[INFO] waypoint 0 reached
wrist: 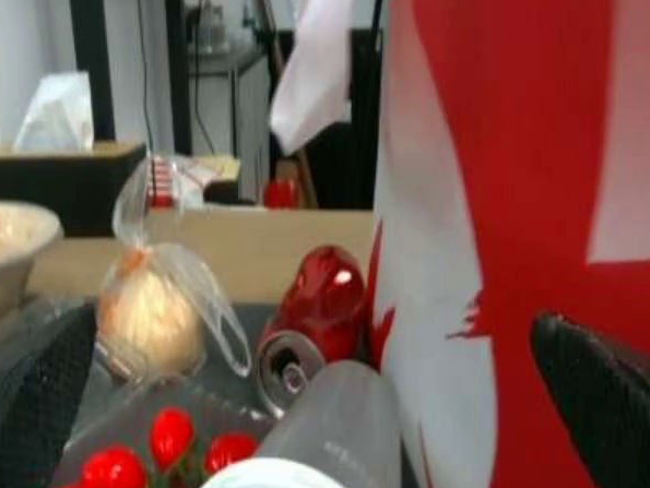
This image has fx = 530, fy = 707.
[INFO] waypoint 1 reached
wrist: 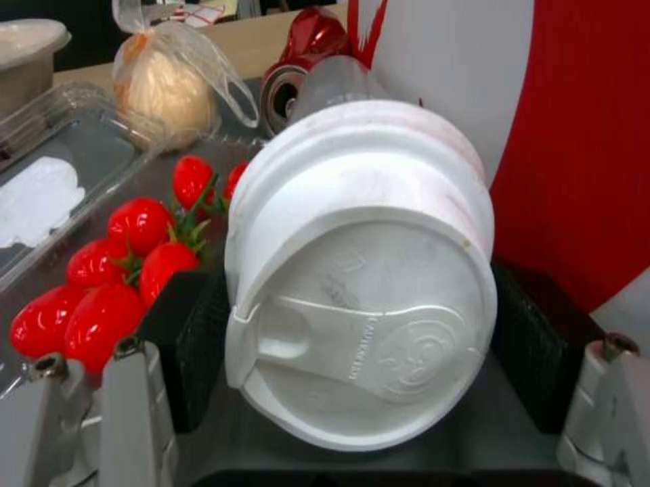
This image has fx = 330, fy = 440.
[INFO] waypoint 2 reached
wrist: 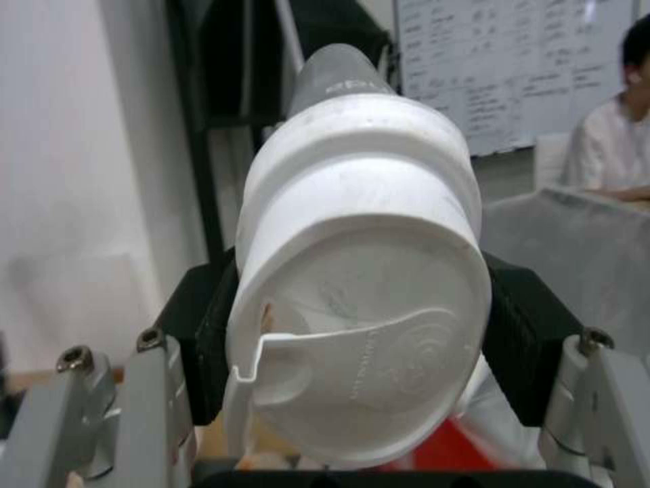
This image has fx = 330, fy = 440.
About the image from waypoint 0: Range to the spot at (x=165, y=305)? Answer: 39cm
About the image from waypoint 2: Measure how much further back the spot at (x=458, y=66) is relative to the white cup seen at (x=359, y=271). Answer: 203cm
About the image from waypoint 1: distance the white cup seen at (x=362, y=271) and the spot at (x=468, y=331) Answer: 4cm
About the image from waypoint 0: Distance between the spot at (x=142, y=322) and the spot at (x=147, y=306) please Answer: 1cm
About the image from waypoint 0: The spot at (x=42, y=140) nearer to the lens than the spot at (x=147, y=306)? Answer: nope
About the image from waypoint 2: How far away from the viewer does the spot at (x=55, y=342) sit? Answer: 82cm
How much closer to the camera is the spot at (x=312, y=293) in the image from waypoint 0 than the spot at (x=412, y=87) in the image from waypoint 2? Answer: 177cm
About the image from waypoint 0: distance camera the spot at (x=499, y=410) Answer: 19cm
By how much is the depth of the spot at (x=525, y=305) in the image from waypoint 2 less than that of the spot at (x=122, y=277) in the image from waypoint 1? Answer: 8cm
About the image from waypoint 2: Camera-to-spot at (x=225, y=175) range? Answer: 96cm
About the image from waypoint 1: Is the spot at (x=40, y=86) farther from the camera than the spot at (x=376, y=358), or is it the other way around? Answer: the spot at (x=40, y=86)
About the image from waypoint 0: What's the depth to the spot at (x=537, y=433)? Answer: 17cm
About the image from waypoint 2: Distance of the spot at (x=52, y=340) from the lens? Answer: 82cm
